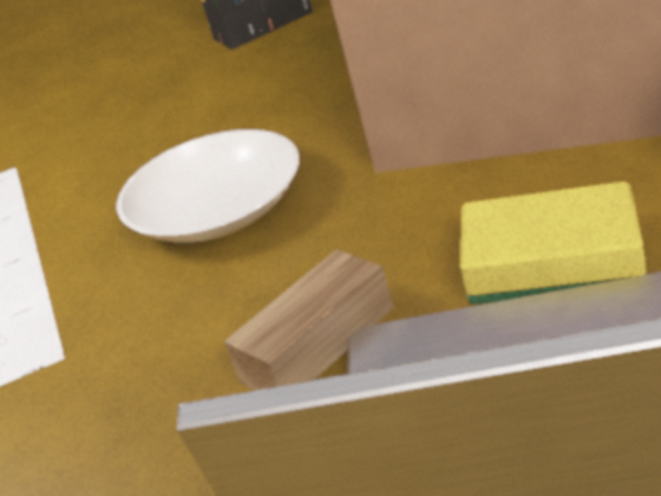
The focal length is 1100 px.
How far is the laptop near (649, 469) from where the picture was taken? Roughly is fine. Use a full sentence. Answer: In camera coordinates, the laptop near (649, 469) has a depth of 32 centimetres.
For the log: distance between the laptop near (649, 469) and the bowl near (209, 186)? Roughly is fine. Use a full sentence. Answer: The distance of the laptop near (649, 469) from the bowl near (209, 186) is about 55 centimetres.
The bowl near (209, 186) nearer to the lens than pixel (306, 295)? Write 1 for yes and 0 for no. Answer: 0
